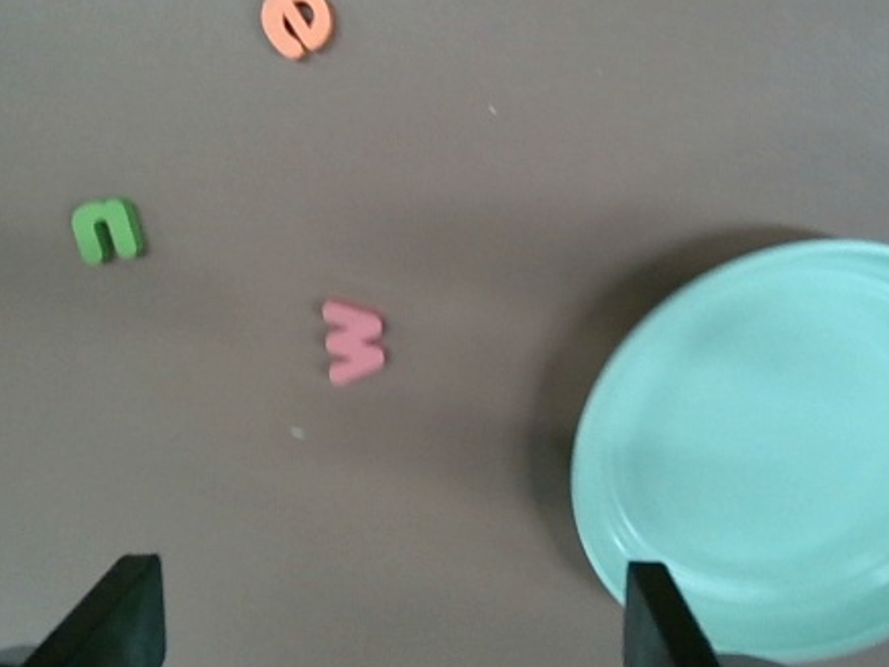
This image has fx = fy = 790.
How much left-right adjustment before the fingers are lined up with the green plate at (810, 436), in centimeters? A rough figure will do. Positive means right. 17
How far in front of the tool tip does the green plate at (810, 436) sit along the gripper's pointing direction, ignoring sideways offset, in centimeters? A rough figure will do. 18
